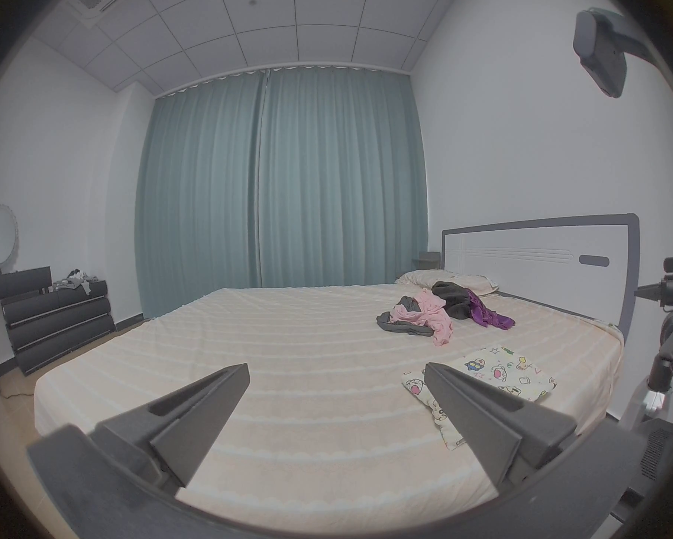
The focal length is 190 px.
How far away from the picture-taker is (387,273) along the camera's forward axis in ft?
6.361

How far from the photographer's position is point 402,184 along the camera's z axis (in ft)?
6.072

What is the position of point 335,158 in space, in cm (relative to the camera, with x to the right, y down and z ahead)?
(-1.3, -108.6, 173.6)

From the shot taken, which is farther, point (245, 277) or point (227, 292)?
point (245, 277)

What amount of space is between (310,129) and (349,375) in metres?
2.108

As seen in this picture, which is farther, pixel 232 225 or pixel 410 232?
pixel 410 232

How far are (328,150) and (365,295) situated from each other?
145.7 centimetres

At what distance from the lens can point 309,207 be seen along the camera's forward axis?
5.765 ft

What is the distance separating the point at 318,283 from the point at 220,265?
97.6cm

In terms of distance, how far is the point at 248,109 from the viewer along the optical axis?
5.207ft

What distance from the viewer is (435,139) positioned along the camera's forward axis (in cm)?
155.9

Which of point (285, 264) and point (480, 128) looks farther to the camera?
point (285, 264)

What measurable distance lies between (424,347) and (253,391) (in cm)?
49.1

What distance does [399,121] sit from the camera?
1.763m

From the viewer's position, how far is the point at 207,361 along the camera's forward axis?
451mm

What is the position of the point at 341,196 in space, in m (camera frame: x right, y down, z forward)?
(0.046, -0.696, 1.774)

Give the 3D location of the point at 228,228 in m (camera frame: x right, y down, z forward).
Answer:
(-1.029, -0.397, 1.680)

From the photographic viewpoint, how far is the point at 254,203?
1699 millimetres

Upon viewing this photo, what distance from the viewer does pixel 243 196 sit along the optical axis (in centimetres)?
167.0

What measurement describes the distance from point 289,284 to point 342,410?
1565 mm

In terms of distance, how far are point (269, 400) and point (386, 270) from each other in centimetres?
173.1
